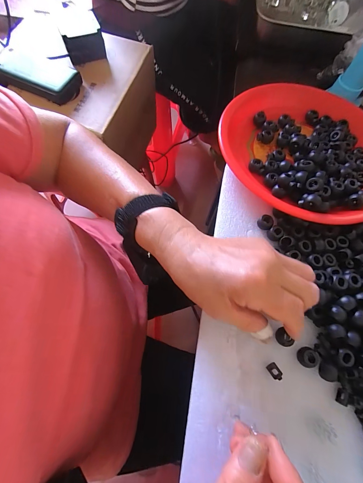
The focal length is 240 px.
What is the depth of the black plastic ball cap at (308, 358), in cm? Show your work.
Edge pixels: (296, 357), (320, 357)
True size ≈ 2.2 cm
Apparent size = 320 - 296 = 24 px
Distance = focal length × true size / apparent size = 240 × 2.2 / 24 = 22.0 cm
